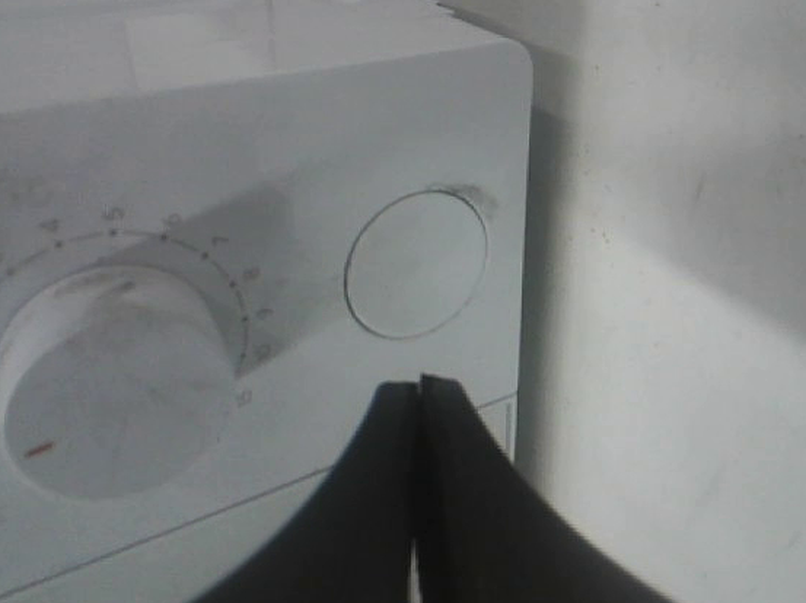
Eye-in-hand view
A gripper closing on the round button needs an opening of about 1.4 in.
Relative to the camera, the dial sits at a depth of 4.7 in.
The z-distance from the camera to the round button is 6.2 in.
